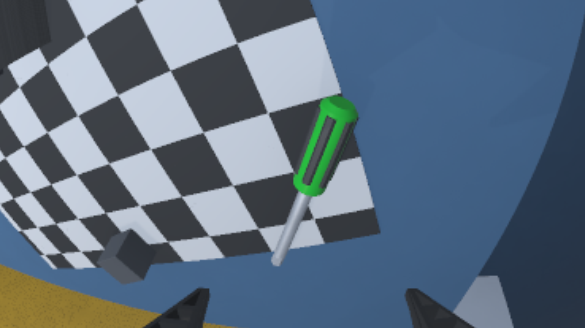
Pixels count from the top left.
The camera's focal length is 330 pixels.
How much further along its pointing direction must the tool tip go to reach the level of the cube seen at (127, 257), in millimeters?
89
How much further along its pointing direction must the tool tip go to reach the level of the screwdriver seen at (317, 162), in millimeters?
59
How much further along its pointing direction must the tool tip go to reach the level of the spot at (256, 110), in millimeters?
79
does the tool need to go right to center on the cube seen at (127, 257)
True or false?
False.
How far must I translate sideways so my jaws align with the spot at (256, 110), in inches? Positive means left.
+1.1
